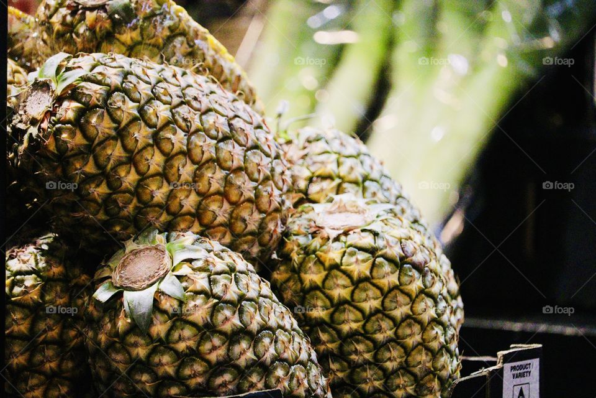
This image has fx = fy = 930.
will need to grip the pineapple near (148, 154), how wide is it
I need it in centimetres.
10.9
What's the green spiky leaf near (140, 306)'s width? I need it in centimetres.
1.6
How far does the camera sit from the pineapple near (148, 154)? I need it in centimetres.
55.6
